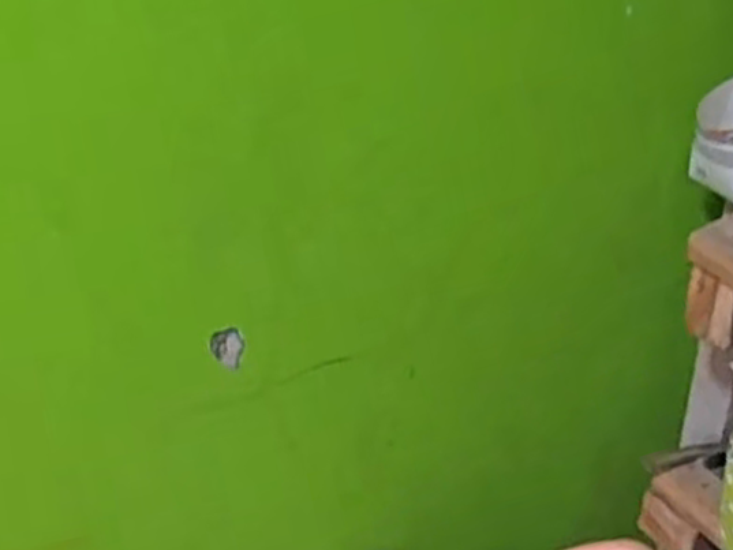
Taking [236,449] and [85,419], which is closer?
[85,419]

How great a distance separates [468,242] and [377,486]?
0.187 meters

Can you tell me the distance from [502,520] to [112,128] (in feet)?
1.511

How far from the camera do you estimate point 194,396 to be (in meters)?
0.596

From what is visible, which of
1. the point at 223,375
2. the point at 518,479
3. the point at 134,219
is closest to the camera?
the point at 134,219

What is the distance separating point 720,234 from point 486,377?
182 mm

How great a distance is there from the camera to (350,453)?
2.221ft

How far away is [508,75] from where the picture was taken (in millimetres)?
609

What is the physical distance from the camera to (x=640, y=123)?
676 mm

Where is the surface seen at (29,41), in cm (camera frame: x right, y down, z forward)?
(-14.9, -10.3, 45.9)

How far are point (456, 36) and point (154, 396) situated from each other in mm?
264

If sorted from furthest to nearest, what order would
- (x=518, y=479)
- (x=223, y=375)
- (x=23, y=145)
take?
(x=518, y=479), (x=223, y=375), (x=23, y=145)

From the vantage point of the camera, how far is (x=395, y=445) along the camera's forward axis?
0.701m

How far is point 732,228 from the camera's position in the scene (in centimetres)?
64.2

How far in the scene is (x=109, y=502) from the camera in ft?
1.998

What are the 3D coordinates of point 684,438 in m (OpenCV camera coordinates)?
(0.252, 0.130, 0.811)

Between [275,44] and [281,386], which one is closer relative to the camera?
[275,44]

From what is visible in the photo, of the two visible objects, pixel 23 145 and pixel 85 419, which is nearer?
pixel 23 145

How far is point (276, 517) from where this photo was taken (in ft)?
2.209

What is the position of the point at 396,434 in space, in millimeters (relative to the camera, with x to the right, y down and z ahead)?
(20, 109, 698)

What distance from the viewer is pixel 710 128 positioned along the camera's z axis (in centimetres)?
63.7

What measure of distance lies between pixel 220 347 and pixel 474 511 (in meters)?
0.285

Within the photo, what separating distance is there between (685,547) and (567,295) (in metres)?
0.200
